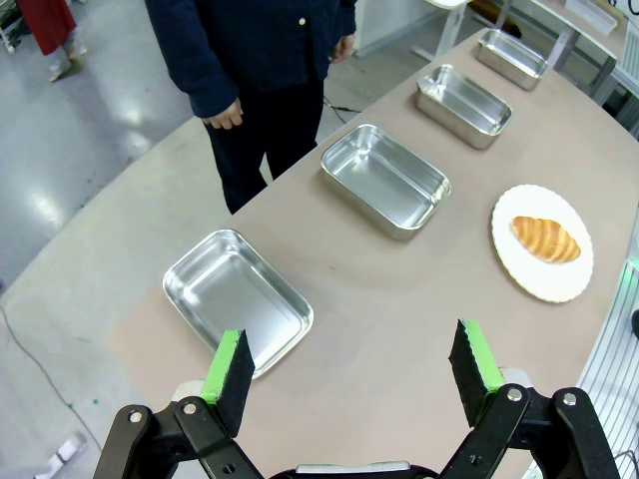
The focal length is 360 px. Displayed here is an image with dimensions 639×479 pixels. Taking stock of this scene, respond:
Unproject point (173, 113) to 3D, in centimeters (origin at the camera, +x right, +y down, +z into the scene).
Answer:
(-81.0, -73.0, 180.7)

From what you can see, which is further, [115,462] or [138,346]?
[138,346]

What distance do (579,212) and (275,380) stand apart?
25.27 inches

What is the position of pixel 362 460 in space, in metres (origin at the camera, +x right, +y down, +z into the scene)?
(0.056, 0.276, 0.404)

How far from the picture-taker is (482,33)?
0.801 m

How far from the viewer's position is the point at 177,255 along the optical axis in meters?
1.466

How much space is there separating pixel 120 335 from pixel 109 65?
2.386 metres

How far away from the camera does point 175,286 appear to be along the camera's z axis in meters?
0.459

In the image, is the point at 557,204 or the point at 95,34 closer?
the point at 557,204

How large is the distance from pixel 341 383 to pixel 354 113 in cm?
164.0

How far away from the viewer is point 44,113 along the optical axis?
1.818 m

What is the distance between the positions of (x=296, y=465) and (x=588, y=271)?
573 millimetres

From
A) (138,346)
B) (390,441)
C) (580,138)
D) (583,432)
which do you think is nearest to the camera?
(583,432)

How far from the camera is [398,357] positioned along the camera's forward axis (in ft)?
1.532

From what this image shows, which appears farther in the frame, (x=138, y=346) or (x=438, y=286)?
(x=438, y=286)

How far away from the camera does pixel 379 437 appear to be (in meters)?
0.419

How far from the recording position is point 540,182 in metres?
0.615

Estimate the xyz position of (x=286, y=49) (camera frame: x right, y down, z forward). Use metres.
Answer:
(-0.065, -0.380, 0.633)

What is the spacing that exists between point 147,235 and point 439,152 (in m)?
1.329

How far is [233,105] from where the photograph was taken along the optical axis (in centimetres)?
69.9

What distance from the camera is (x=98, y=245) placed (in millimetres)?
1469

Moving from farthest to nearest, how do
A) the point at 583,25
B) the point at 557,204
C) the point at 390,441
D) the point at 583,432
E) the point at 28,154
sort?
the point at 28,154 > the point at 583,25 > the point at 557,204 > the point at 390,441 > the point at 583,432

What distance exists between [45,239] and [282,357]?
5.494 feet
